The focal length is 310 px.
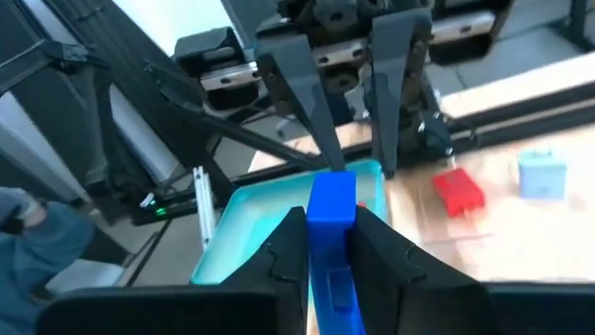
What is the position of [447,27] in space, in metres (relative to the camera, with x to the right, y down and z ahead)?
(0.084, -0.078, 0.170)

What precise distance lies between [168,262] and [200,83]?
2.123m

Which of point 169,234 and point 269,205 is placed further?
point 169,234

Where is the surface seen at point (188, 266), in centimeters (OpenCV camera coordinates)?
(-67.3, 60.8, 192.2)

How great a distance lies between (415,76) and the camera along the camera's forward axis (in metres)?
0.177

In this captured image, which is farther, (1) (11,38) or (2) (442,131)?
(1) (11,38)

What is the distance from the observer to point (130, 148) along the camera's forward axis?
2.726 meters

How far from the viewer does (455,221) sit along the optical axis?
391mm

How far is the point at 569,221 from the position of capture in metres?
0.330

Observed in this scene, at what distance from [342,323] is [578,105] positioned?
532 millimetres

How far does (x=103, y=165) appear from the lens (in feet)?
2.076

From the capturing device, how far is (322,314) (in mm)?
109

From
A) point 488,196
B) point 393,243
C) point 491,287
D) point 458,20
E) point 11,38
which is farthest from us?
point 11,38

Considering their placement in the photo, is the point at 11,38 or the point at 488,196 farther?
the point at 11,38

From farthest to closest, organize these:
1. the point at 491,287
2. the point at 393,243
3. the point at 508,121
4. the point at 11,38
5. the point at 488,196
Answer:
the point at 11,38
the point at 508,121
the point at 488,196
the point at 393,243
the point at 491,287

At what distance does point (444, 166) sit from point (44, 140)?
3.198m

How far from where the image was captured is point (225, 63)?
0.622ft

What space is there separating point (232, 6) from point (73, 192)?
2328 millimetres

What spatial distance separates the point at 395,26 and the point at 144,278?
7.480ft

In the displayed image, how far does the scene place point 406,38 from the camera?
151 millimetres

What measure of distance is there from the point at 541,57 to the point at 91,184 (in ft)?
8.414

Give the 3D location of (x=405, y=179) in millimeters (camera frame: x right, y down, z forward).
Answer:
(170, 19, 486)

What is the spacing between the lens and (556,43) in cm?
203.6
